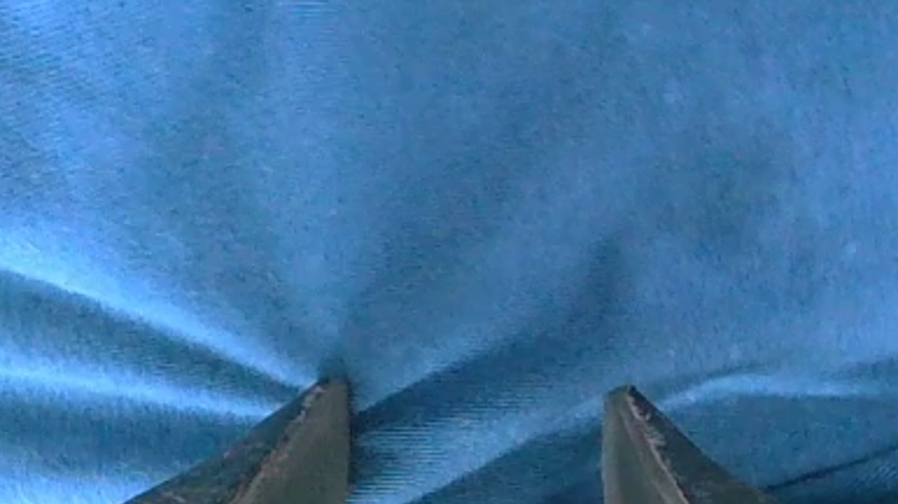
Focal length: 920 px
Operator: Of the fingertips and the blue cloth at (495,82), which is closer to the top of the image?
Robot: The blue cloth at (495,82).
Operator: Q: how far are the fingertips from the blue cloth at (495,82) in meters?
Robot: Roughly 0.053 m.
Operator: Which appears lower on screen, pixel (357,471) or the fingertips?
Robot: Pixel (357,471).
